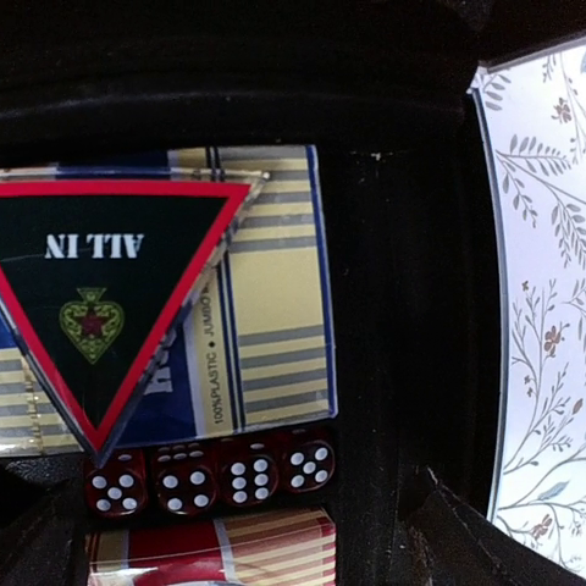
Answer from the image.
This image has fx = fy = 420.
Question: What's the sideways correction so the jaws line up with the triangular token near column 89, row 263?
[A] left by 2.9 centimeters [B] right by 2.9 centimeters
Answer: A

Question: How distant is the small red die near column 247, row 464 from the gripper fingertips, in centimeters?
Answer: 1.0 centimeters

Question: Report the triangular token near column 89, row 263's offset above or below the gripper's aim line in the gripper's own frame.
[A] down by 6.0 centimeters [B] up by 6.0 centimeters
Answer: B

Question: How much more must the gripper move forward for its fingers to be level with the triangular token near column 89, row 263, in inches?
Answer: 0.3 inches

